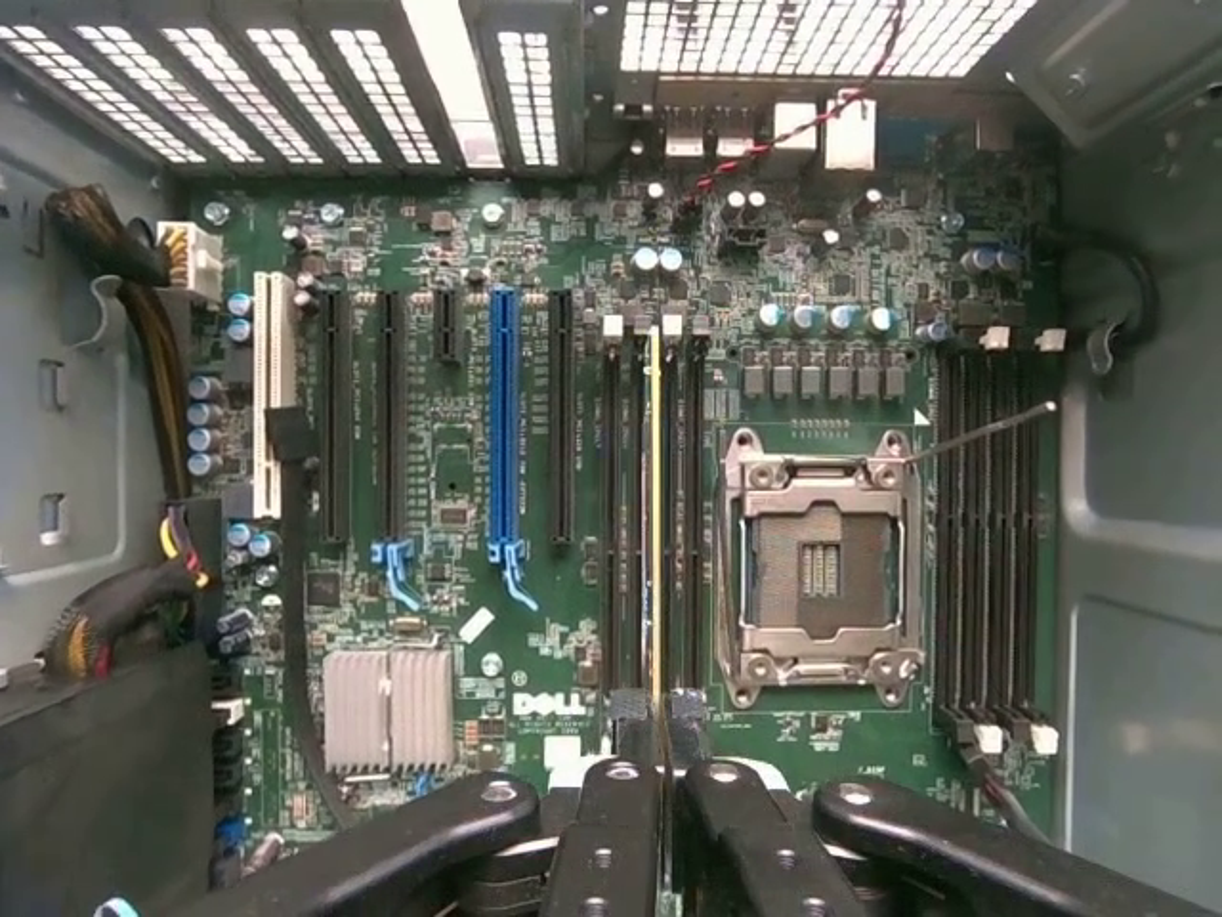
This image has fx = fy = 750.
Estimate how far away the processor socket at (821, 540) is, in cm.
27.8
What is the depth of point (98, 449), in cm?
23.5
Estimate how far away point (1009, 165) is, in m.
0.281
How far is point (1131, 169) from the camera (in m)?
0.244
